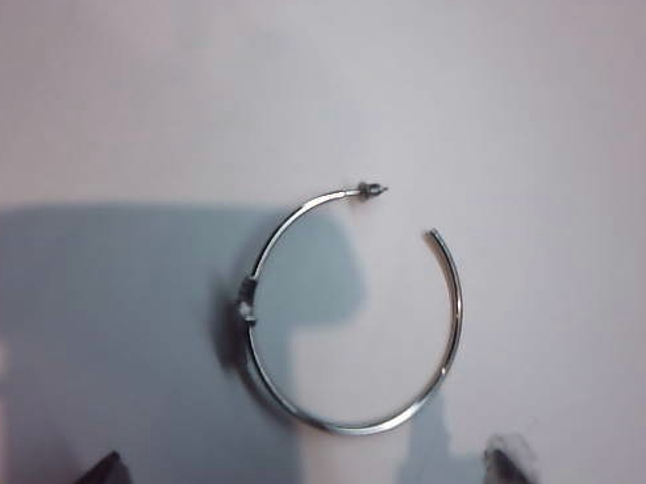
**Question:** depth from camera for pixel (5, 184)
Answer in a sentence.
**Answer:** The camera sees pixel (5, 184) at a depth of 12.0cm.

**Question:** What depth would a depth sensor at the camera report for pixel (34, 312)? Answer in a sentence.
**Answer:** The z-distance from the camera to pixel (34, 312) is 11.9cm.

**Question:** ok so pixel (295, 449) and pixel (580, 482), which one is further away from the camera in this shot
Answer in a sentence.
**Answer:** In this photo, of pixel (295, 449) and pixel (580, 482), the more distant one is pixel (580, 482).

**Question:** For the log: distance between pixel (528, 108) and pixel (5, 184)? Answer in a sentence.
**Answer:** As the crow flies, pixel (528, 108) to pixel (5, 184) is 12.6cm.

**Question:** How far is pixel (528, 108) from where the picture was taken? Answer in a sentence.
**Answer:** Pixel (528, 108) has a depth from the camera of 16.0cm.

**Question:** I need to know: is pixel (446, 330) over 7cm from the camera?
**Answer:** Yes.

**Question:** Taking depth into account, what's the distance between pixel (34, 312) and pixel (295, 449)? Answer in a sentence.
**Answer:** Measured in 3D, the distance from pixel (34, 312) to pixel (295, 449) is 5.9cm.

